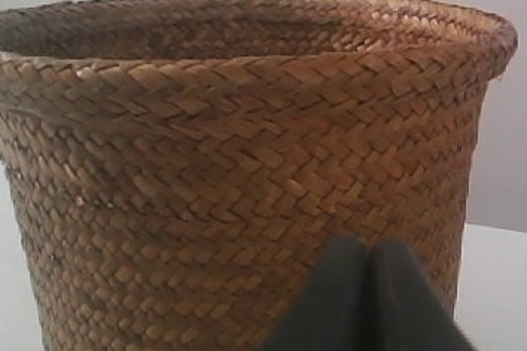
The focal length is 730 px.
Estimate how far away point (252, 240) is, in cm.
26.6
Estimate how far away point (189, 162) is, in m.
0.26
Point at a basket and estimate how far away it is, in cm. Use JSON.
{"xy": [222, 204], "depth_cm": 26.0}
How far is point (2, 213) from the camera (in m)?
0.68
